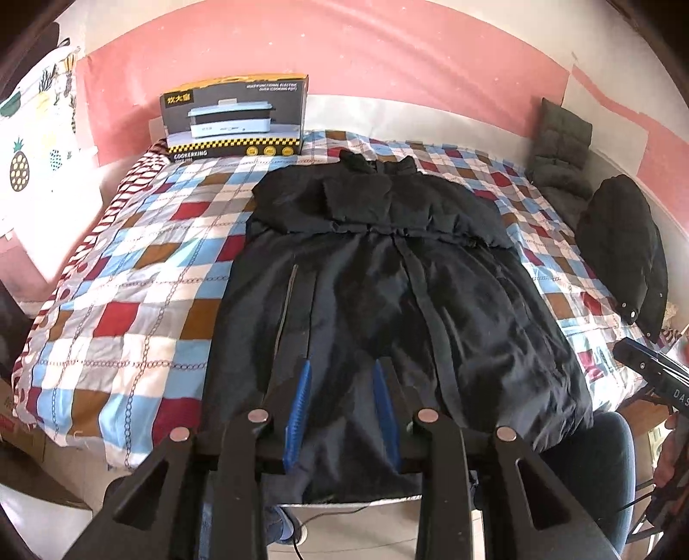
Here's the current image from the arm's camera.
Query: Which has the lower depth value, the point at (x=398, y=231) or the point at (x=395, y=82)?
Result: The point at (x=398, y=231) is closer.
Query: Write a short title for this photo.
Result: Black coat laid out on a bed
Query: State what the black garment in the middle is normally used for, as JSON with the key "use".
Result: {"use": "wearing to keep warm"}
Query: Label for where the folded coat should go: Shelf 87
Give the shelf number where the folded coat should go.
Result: Shelf 87
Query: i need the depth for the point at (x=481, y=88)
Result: The camera is 65.4 cm from the point at (x=481, y=88).
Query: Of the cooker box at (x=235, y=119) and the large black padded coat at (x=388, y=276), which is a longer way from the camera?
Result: Probably the cooker box.
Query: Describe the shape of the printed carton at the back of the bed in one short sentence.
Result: It is a rectangular box.
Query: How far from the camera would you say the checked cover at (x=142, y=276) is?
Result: Estimated at 33.1 cm.
